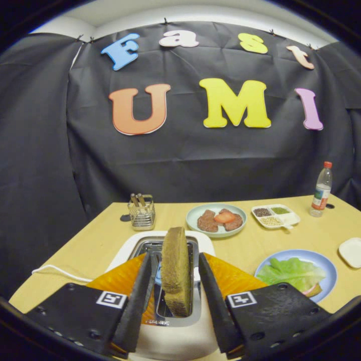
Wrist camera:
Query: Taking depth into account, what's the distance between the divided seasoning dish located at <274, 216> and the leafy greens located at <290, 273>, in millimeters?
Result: I get 302 mm.
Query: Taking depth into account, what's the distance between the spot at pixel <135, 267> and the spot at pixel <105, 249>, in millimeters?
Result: I get 372 mm.
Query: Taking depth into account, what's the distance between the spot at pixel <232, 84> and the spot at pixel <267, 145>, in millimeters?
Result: I get 406 mm.
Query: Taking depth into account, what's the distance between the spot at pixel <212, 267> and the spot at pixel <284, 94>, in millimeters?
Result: I get 977 mm.
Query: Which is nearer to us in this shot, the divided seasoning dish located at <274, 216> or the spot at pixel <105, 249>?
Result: I'd say the spot at pixel <105, 249>.
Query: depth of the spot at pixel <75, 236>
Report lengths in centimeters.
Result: It's about 44.3 cm away.
